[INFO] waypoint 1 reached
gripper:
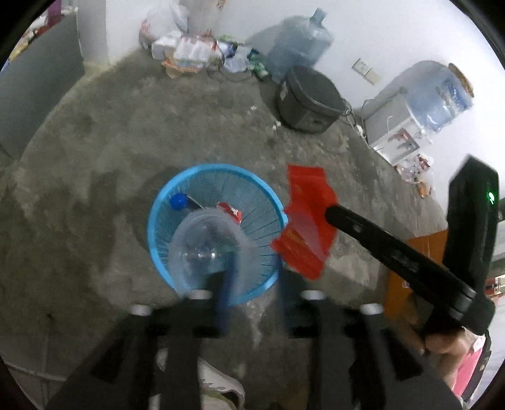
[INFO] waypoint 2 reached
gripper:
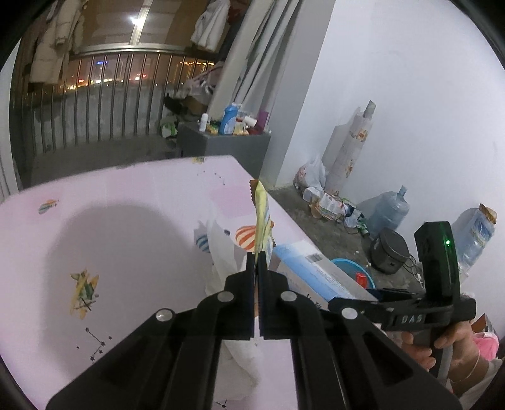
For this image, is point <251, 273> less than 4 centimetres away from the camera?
no
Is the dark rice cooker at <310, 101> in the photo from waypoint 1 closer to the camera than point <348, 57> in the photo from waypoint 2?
yes
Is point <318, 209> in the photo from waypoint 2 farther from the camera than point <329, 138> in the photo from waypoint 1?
yes
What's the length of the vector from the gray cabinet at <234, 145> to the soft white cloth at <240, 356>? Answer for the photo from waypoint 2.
around 106.0 centimetres
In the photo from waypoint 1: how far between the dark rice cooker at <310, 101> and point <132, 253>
around 70.2 centimetres
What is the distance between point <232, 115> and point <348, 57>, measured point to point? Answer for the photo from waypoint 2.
around 108.5 centimetres
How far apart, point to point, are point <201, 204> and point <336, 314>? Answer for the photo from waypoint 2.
around 29.9 centimetres
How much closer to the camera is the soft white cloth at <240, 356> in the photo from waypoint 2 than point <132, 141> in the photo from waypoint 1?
35.5 centimetres
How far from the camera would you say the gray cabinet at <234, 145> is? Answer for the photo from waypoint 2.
around 107.0 centimetres
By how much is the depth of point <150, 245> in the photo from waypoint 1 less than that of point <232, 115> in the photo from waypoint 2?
66.2 centimetres
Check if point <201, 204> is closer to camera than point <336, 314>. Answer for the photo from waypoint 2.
no
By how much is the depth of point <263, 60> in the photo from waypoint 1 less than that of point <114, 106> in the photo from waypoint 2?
70.8 centimetres
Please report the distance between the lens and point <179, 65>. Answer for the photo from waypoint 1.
around 61.1 centimetres
